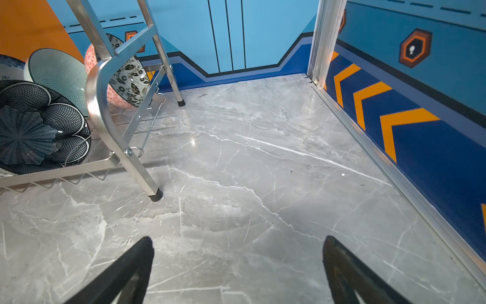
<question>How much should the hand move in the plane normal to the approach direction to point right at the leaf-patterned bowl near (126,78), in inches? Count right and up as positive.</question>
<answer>-9, 2</answer>
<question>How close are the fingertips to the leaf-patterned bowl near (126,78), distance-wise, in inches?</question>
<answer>15</answer>
